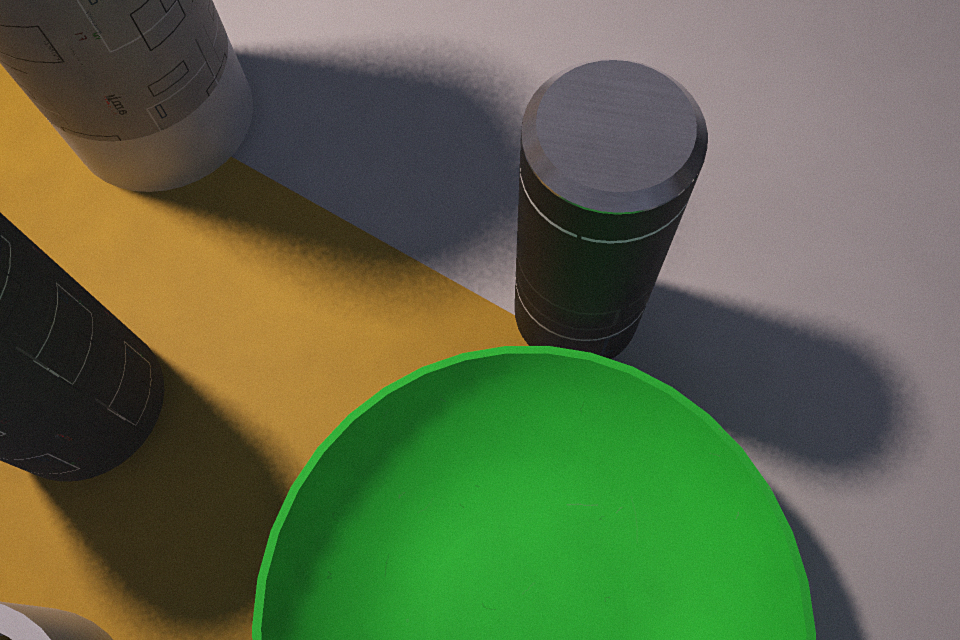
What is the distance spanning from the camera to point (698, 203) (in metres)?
0.37

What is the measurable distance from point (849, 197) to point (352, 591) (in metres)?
0.28

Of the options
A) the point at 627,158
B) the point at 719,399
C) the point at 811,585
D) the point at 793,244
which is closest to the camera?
the point at 627,158

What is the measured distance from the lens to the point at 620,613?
299 mm

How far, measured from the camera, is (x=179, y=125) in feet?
1.14

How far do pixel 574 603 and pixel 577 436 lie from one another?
0.202 ft

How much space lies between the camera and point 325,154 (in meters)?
0.39

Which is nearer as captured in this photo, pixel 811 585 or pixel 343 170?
pixel 811 585

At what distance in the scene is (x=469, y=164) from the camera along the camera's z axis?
1.260ft

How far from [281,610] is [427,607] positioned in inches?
2.20

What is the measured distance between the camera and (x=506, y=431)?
0.32 meters

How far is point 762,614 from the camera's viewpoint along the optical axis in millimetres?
275

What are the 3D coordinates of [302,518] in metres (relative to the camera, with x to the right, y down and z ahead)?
(-0.062, 0.070, 0.284)

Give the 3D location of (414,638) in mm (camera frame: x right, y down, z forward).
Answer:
(-24, 117, 297)

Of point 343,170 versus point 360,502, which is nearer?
point 360,502

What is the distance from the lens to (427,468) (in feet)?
1.02

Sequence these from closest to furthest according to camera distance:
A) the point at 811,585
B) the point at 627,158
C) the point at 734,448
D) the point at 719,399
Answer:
the point at 627,158
the point at 734,448
the point at 811,585
the point at 719,399

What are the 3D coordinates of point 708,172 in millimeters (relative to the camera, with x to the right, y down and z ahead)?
(107, -69, 379)

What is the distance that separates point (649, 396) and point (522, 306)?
0.06 m

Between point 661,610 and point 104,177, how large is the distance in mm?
308

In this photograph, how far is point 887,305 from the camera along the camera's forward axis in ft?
1.15

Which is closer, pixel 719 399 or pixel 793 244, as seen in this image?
pixel 719 399

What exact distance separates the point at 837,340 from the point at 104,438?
29.7 centimetres
